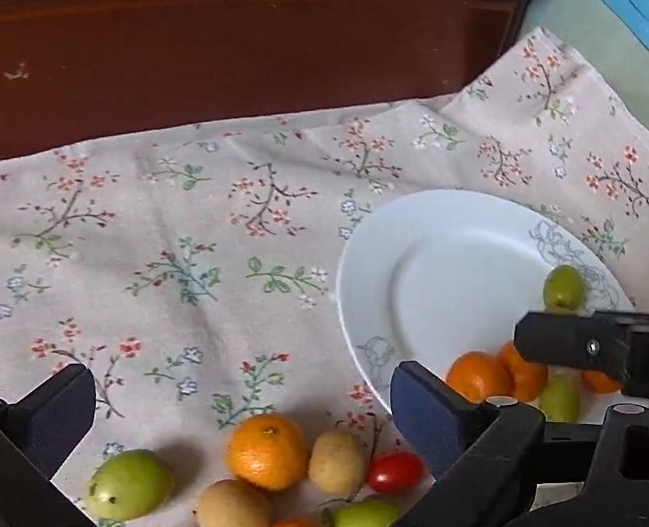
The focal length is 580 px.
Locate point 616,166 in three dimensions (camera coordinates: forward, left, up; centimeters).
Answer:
(38.8, -21.7, 6.7)

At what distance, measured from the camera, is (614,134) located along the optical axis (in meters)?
0.379

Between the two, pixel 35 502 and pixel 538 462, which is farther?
pixel 538 462

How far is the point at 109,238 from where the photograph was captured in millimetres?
313

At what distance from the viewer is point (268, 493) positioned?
9.27 inches

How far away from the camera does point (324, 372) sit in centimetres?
29.2

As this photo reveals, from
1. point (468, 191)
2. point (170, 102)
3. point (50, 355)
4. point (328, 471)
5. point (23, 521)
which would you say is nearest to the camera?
point (23, 521)

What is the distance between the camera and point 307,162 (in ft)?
1.275

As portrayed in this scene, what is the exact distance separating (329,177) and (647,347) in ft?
0.827

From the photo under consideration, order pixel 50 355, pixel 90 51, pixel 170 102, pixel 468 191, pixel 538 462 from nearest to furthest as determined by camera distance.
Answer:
pixel 538 462, pixel 50 355, pixel 90 51, pixel 170 102, pixel 468 191

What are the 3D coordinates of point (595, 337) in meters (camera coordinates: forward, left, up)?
(0.190, -0.096, -0.027)

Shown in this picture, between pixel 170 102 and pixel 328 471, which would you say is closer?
pixel 328 471

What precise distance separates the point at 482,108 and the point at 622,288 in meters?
0.184

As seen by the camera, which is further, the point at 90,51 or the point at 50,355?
the point at 90,51

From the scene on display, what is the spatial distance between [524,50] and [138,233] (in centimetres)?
30.4

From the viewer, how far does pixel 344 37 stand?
378 mm

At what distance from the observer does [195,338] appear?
0.930 ft

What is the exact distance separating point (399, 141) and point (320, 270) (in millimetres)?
148

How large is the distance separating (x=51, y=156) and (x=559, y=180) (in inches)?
14.77

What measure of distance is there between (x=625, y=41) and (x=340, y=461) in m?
0.352

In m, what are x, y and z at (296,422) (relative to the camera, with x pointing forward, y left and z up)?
(0.269, 0.012, -0.075)

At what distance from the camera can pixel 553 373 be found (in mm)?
306

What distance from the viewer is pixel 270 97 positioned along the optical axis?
15.44 inches
